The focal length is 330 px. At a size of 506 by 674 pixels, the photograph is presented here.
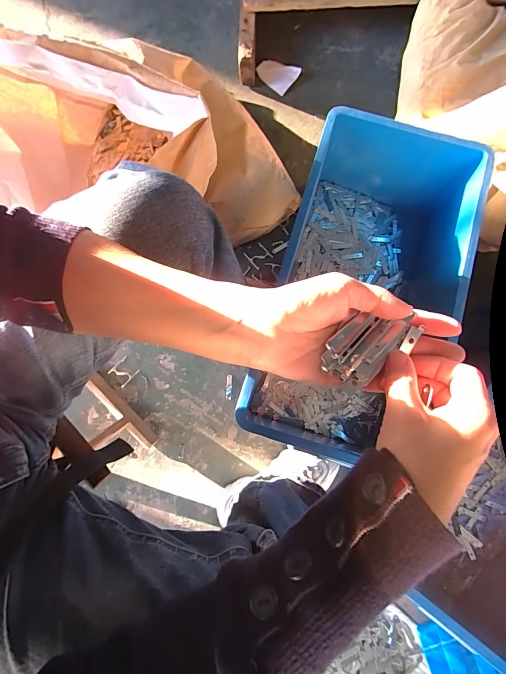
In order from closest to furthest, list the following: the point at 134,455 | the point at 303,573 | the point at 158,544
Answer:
the point at 303,573 < the point at 158,544 < the point at 134,455

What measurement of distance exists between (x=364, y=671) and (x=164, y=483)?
0.503 meters

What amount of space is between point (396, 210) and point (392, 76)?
390 mm

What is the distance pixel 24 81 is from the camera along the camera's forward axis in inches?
23.13

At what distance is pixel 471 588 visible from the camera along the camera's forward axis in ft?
2.070

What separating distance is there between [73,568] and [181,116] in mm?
518

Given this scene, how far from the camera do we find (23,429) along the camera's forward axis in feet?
1.189

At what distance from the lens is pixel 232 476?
686mm

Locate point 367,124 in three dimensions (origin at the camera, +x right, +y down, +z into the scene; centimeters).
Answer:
(21.2, -39.4, 61.7)

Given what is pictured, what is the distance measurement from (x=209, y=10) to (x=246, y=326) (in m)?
1.169

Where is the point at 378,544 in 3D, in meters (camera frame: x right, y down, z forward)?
(0.060, 0.100, 0.159)

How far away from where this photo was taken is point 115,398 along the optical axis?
0.705 metres

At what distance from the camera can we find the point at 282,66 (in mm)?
861

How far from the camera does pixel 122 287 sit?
0.707 ft

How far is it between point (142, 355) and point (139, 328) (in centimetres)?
53.5

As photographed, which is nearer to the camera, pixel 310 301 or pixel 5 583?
pixel 310 301

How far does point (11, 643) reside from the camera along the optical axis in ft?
0.843

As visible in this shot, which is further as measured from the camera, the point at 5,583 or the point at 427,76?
the point at 427,76

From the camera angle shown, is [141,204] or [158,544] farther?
[158,544]

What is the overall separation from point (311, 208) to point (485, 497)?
0.704 metres

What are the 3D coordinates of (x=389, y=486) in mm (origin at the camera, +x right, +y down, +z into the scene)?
(68, 74, 164)

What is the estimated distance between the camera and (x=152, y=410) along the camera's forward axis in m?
0.706

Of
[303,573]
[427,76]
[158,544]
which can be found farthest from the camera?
[427,76]
